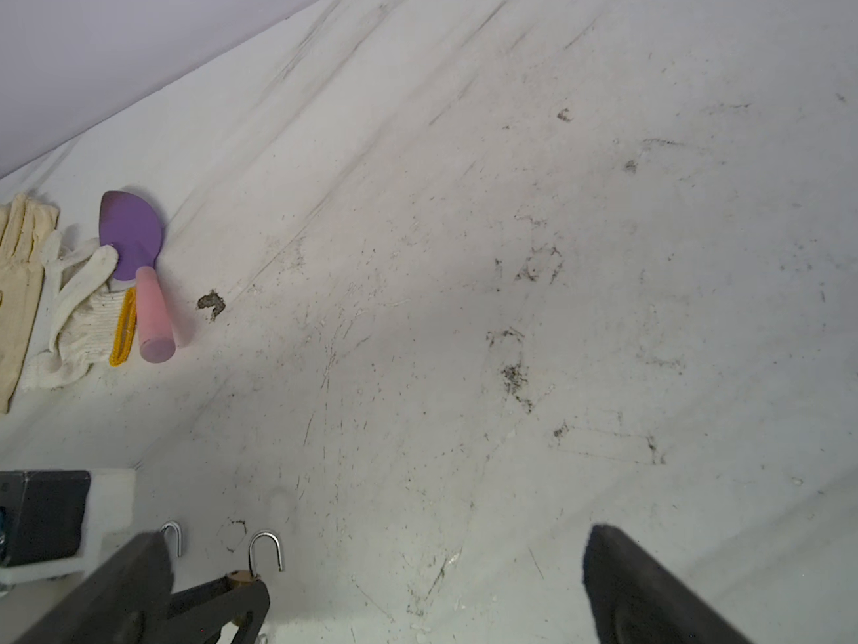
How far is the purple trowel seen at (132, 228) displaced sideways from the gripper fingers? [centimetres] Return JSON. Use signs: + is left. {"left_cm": 23.2}
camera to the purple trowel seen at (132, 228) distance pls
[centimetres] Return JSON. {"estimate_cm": 43.7}
